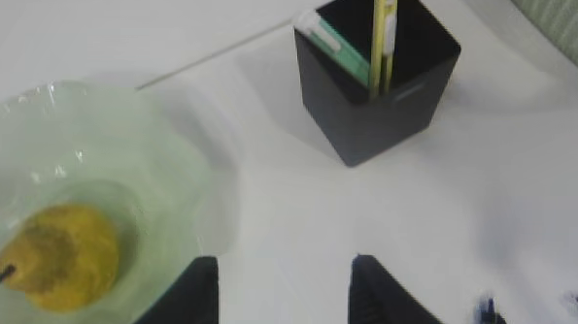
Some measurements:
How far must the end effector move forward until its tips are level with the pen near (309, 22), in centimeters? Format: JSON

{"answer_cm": 20.5}

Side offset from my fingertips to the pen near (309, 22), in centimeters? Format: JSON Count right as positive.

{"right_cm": 1.8}

